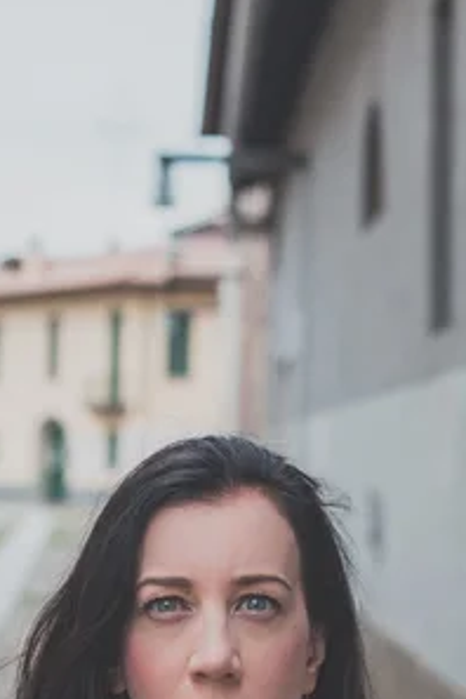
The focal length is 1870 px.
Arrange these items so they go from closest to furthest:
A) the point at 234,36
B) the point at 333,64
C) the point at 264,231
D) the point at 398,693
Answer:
1. the point at 398,693
2. the point at 333,64
3. the point at 234,36
4. the point at 264,231

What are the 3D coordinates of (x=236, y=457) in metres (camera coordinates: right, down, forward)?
(0.00, 0.10, 1.72)

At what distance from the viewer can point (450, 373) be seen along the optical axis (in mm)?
6552

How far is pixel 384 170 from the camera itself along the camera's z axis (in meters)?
8.69

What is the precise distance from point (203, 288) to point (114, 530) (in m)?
46.5

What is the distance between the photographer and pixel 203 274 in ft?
157

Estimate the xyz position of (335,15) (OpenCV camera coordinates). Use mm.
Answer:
(592, -1928, 10745)

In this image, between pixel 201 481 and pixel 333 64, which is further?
pixel 333 64

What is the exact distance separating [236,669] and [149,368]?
156ft

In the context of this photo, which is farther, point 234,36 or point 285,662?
point 234,36

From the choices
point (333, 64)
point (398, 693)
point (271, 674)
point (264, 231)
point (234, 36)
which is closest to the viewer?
point (271, 674)

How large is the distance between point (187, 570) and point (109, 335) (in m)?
48.4

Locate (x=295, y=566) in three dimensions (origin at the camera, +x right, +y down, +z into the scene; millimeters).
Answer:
(56, 194, 1689)

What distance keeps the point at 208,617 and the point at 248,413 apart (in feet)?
66.7

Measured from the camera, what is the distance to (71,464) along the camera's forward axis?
51014mm

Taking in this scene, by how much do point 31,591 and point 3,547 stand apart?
336 inches

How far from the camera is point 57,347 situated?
51.3 m

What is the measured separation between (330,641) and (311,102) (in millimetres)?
11008

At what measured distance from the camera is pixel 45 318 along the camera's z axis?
169ft

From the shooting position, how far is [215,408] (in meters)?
47.1

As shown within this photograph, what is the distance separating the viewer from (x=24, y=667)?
1.90 metres

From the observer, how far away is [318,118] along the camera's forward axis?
40.1ft
